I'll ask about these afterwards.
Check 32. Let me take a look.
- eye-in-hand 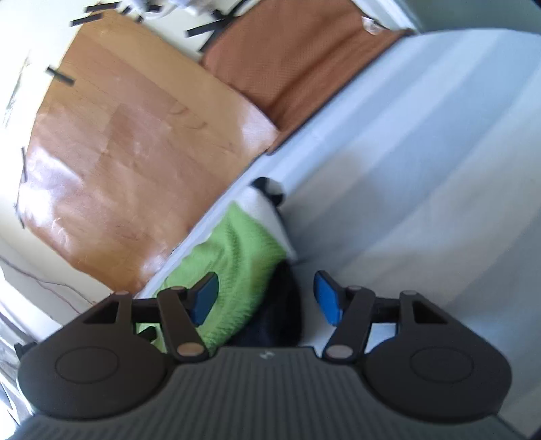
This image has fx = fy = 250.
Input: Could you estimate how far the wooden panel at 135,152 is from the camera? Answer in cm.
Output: 45.8 centimetres
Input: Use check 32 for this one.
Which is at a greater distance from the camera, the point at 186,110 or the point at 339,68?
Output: the point at 186,110
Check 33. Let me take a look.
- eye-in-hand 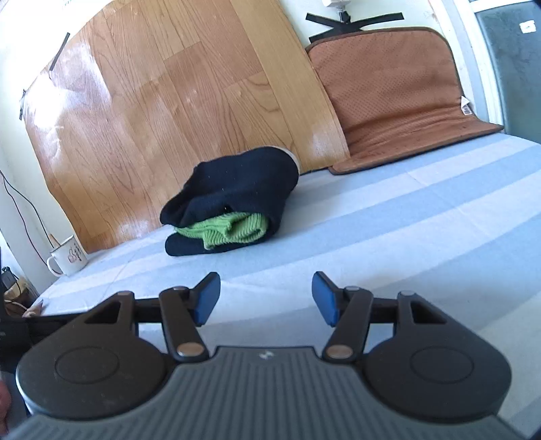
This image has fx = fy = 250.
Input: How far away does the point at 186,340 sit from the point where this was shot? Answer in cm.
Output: 6.0 centimetres
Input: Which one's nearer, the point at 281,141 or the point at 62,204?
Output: the point at 281,141
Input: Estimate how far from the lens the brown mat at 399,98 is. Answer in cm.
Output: 31.4 centimetres
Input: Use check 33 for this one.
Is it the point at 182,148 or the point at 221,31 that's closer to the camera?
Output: the point at 221,31
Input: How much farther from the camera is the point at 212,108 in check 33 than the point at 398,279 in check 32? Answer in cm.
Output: 25.2 centimetres
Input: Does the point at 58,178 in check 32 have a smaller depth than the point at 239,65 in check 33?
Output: no
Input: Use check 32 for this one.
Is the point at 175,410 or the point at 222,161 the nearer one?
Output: the point at 175,410
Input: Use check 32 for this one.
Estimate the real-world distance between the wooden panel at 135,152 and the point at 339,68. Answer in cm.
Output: 42.3 centimetres
